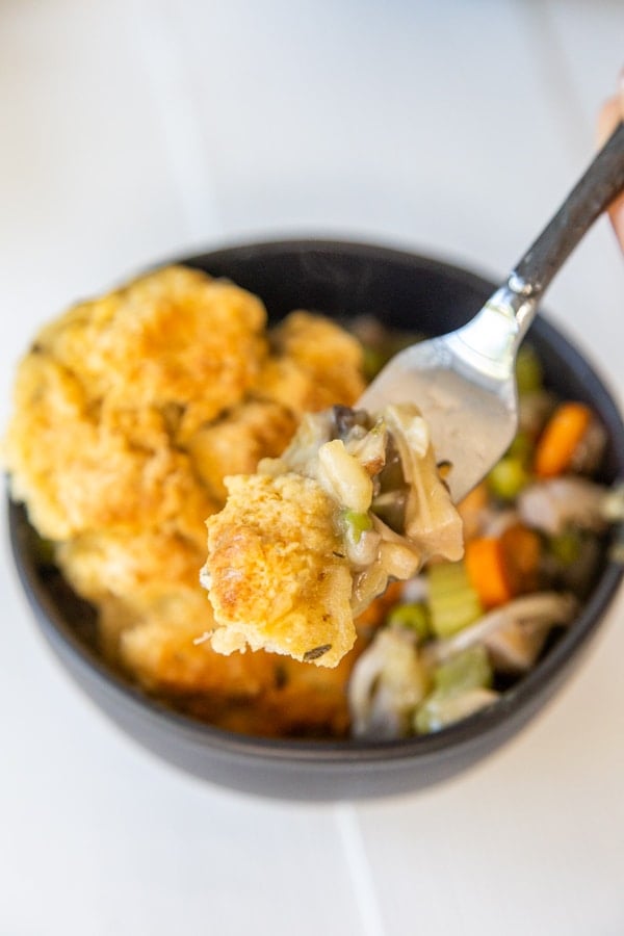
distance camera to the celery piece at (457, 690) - 0.291 metres.
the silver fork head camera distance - 0.260 metres.
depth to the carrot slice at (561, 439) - 0.318 metres.
